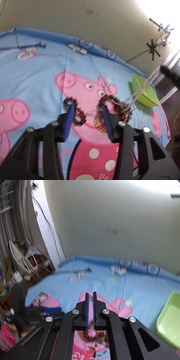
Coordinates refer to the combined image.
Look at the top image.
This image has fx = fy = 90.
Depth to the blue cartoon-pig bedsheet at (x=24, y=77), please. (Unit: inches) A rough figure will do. Approx. 7 in.
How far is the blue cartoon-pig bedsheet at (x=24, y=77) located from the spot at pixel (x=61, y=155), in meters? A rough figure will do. Approx. 0.20 m.
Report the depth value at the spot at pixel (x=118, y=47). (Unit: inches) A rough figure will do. Approx. 18 in.
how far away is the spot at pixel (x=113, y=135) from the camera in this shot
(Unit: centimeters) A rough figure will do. Approx. 7 cm.
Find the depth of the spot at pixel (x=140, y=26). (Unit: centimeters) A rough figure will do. Approx. 33 cm.
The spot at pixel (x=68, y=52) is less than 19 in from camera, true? Yep.
